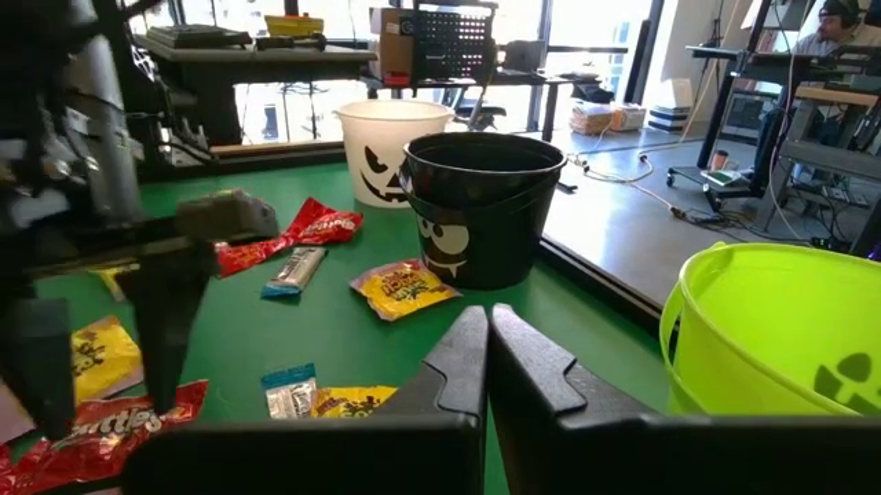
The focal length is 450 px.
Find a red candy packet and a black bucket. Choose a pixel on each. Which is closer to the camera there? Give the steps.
Red candy packet: at (322, 226), depth ≈ 49.0 cm
Black bucket: at (478, 176), depth ≈ 34.7 cm
Comparison: 34.7 < 49.0
Closer to the camera: black bucket
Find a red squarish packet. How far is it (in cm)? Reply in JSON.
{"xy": [114, 424], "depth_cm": 24.3}
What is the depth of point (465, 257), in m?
0.40
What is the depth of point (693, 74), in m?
4.96
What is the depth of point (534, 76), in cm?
270.4
